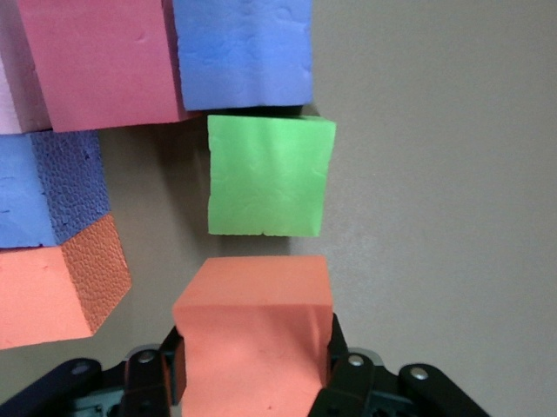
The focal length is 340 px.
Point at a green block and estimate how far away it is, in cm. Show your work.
Position in the image: (270, 161)
Opposite edges: (270, 234), (272, 118)
Apparent size = √((272 - 270)² + (234 - 118)²) = 116 px
Real size ≈ 5.8 cm
Distance from the camera = focal length × real size / apparent size = 340 × 5.8 / 116 = 17.0 cm
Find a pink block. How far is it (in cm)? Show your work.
Position in the image: (105, 56)
Opposite edges: (37, 66), (175, 54)
Apparent size = √((175 - 37)² + (66 - 54)²) = 139 px
Real size ≈ 5.9 cm
Distance from the camera = focal length × real size / apparent size = 340 × 5.9 / 139 = 14.4 cm
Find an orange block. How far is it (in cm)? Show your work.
Position in the image: (254, 314)
Opposite edges: (184, 336), (330, 336)
Apparent size = 330 - 184 = 146 px
Real size ≈ 5.5 cm
Distance from the camera = focal length × real size / apparent size = 340 × 5.5 / 146 = 12.8 cm
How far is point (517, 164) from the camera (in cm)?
22.4
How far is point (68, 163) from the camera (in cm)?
17.8
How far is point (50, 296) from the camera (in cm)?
17.3
